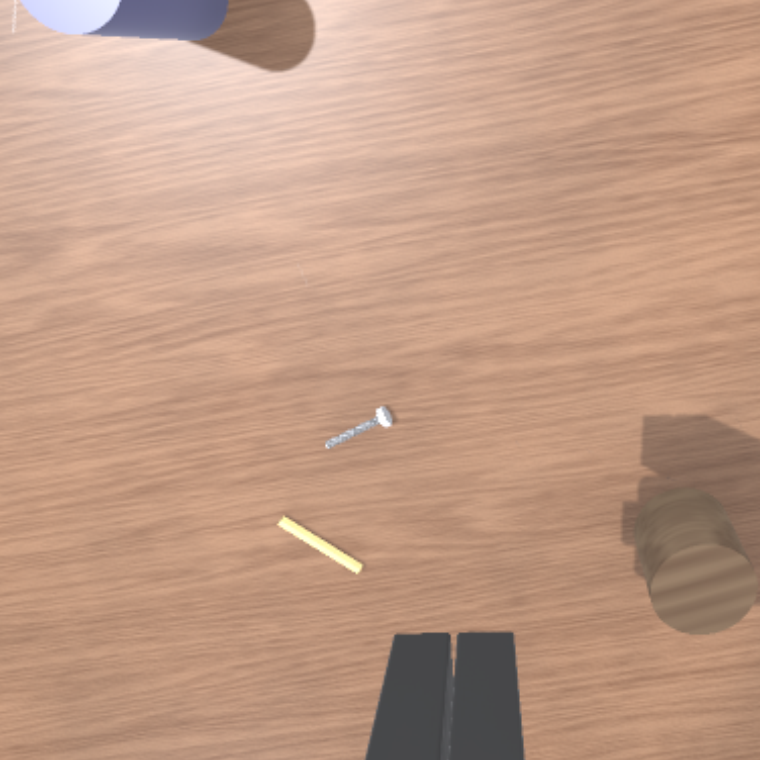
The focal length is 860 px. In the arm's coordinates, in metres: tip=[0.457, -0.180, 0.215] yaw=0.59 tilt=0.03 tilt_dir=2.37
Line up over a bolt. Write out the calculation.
Bolt: at (362, 427)
Where the gripper would land: (482, 354)
Gap right in the image: about -0.043 m
Gap up in the image: about -0.024 m
Image right, in the arm's axes = (cos(yaw), sin(yaw)) = (cos(0.59), sin(0.59)) = (0.831, 0.556)
Image up, in the arm's axes = (-sin(yaw), cos(yaw)) = (-0.556, 0.831)
Move = gap right * image right + gap up * image up = -0.043 * (0.831, 0.556) + (-0.024) * (-0.556, 0.831) = (-0.022, -0.044) m
New position = tip + move = (0.457, -0.180) + (-0.022, -0.044) = (0.435, -0.224) m
Distance to move = sqrt((-0.022)^2 + (-0.044)^2) = 0.049 m
Already lined up (within 0.02 m)? 0.049 >= 0.02, so no
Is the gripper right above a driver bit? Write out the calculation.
Driver bit: at (320, 544)
Where the gripper would land: (482, 354)
Gap right in the image: about -0.064 m
Gap up in the image: about -0.072 m
Image right, in the arm's axes = (cos(yaw), sin(yaw)) = (cos(0.59), sin(0.59)) = (0.831, 0.556)
Image up, in the arm's axes = (-sin(yaw), cos(yaw)) = (-0.556, 0.831)
Move = gap right * image right + gap up * image up = -0.064 * (0.831, 0.556) + (-0.072) * (-0.556, 0.831) = (-0.013, -0.095) m
New position = tip + move = (0.457, -0.180) + (-0.013, -0.095) = (0.444, -0.275) m
Distance to move = sqrt((-0.013)^2 + (-0.095)^2) = 0.096 m
Lined up (within 0.02 m)? 0.096 >= 0.02, so no
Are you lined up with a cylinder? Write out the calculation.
Cylinder: at (694, 562)
Where the gripper would land: (482, 354)
Gap right in the image: about 0.068 m
Gap up in the image: about -0.060 m
Image right, in the arm's axes = (cos(yaw), sin(yaw)) = (cos(0.59), sin(0.59)) = (0.831, 0.556)
Image up, in the arm's axes = (-sin(yaw), cos(yaw)) = (-0.556, 0.831)
Move = gap right * image right + gap up * image up = 0.068 * (0.831, 0.556) + (-0.060) * (-0.556, 0.831) = (0.090, -0.012) m
New position = tip + move = (0.457, -0.180) + (0.090, -0.012) = (0.547, -0.192) m
Distance to move = sqrt(0.090^2 + (-0.012)^2) = 0.091 m
Lined up (within 0.02 m)? 0.091 >= 0.02, so no
